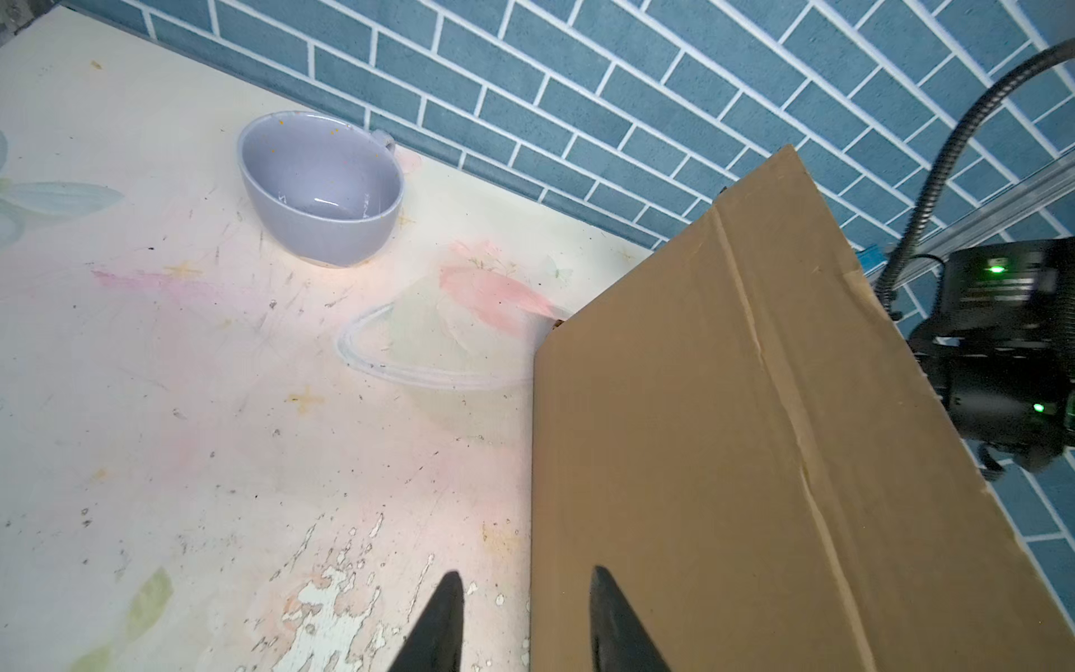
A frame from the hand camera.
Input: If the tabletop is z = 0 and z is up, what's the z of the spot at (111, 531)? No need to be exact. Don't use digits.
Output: Zero centimetres.
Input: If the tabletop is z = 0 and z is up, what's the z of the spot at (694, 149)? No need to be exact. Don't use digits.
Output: Fourteen centimetres.
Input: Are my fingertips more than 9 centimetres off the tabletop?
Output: Yes.
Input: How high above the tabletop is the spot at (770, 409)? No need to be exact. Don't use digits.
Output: Twenty-two centimetres.
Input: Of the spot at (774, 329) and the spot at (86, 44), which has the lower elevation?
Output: The spot at (86, 44).
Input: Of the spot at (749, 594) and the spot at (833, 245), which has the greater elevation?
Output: The spot at (833, 245).
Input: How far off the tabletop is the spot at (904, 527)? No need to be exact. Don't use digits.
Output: Twenty-five centimetres.
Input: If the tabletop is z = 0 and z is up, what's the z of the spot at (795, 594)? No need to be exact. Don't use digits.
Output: Twenty-one centimetres.
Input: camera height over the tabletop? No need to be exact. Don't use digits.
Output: Thirty-one centimetres.
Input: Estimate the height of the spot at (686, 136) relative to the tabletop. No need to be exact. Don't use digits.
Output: Fifteen centimetres.
